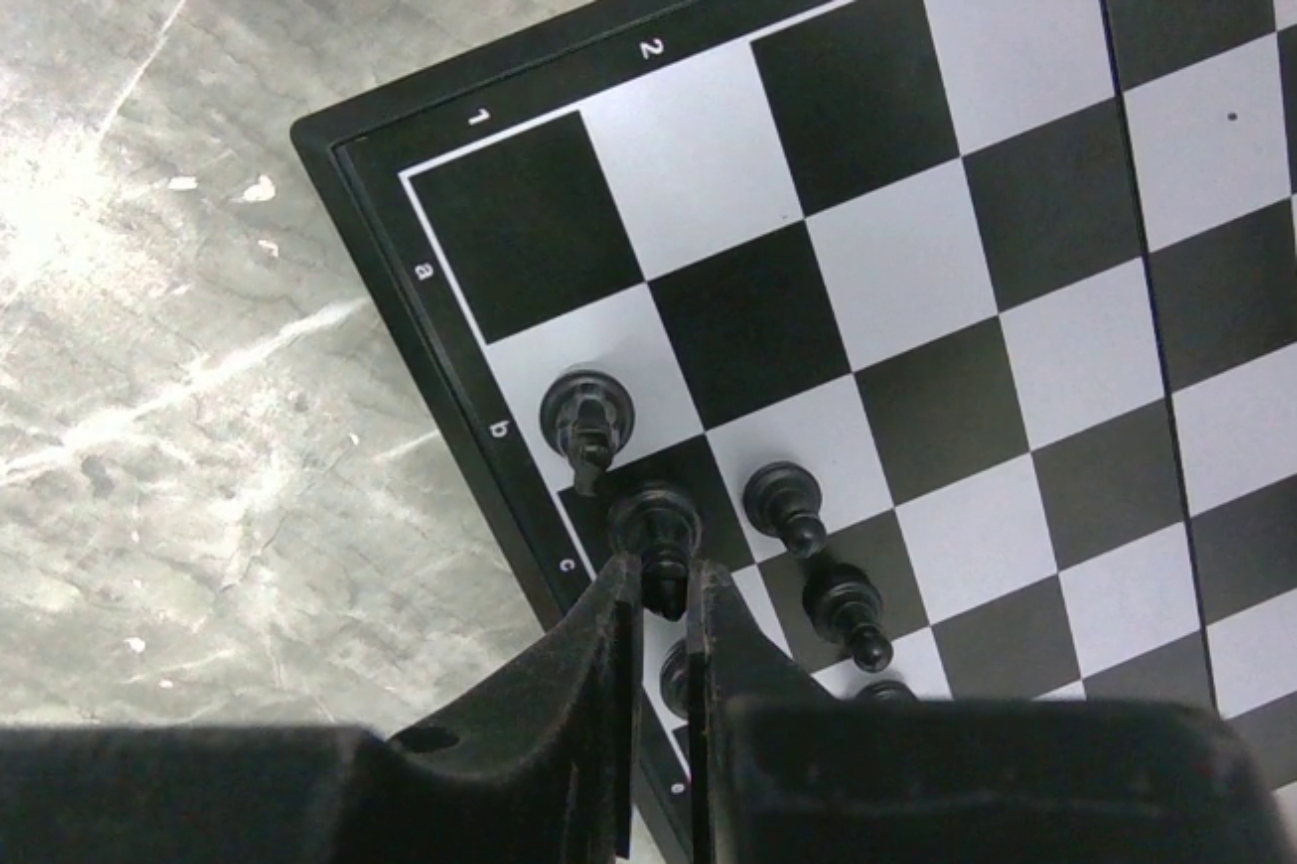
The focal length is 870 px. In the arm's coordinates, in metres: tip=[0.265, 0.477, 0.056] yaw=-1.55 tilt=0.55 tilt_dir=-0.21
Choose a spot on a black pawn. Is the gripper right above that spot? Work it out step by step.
Black pawn: at (785, 495)
Going straight down, the gripper lands at: (659, 528)
Offset right in the picture ≈ 0.026 m
Offset up in the picture ≈ 0.005 m
Picture right, in the arm's axes = (cos(yaw), sin(yaw)) = (cos(-1.55), sin(-1.55)) = (0.021, -1.000)
Picture up, in the arm's axes = (-sin(yaw), cos(yaw)) = (1.000, 0.021)
Move = offset right · picture right + offset up · picture up = 0.026 · (0.021, -1.000) + 0.005 · (1.000, 0.021) = (0.006, -0.026) m
Goal = tip + move = (0.265, 0.477) + (0.006, -0.026) = (0.271, 0.451) m
Length of the move = √(0.006² + (-0.026)²) = 0.027 m
Lined up (within 0.02 m)? 0.027 ≥ 0.02, so no
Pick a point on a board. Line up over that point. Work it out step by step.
Board: at (1055, 269)
Going straight down, the gripper lands at: (659, 528)
Offset right in the picture ≈ 0.080 m
Offset up in the picture ≈ 0.049 m
Picture right, in the arm's axes = (cos(yaw), sin(yaw)) = (cos(-1.55), sin(-1.55)) = (0.021, -1.000)
Picture up, in the arm's axes = (-sin(yaw), cos(yaw)) = (1.000, 0.021)
Move = offset right · picture right + offset up · picture up = 0.080 · (0.021, -1.000) + 0.049 · (1.000, 0.021) = (0.051, -0.079) m
Goal = tip + move = (0.265, 0.477) + (0.051, -0.079) = (0.316, 0.398) m
Length of the move = √(0.051² + (-0.079)²) = 0.094 m
Lined up before the move (within 0.02 m)? 0.094 ≥ 0.02, so no
